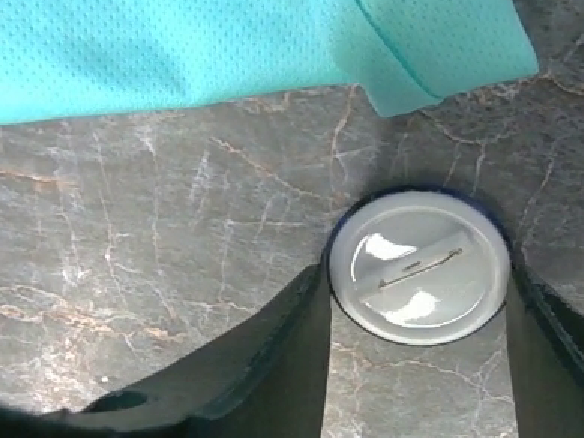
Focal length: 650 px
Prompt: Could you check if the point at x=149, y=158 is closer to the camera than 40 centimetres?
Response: Yes.

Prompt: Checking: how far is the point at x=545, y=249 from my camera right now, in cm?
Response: 14.0

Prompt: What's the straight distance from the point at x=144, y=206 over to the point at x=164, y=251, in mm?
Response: 12

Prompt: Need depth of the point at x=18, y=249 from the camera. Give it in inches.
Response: 6.6

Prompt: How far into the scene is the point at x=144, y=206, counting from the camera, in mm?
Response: 155

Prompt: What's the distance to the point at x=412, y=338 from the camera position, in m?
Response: 0.150

